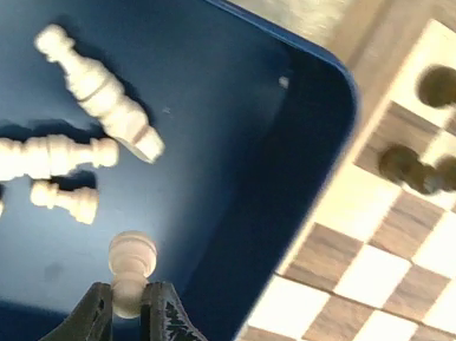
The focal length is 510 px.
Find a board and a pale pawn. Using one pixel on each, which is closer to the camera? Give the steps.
Board: at (418, 308), depth ≈ 25.9 cm
Pale pawn: at (80, 199), depth ≈ 21.1 cm
Compare the depths: 21.1 < 25.9
Answer: pale pawn
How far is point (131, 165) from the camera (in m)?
0.219
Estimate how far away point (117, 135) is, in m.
0.197
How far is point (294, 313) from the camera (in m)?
0.243
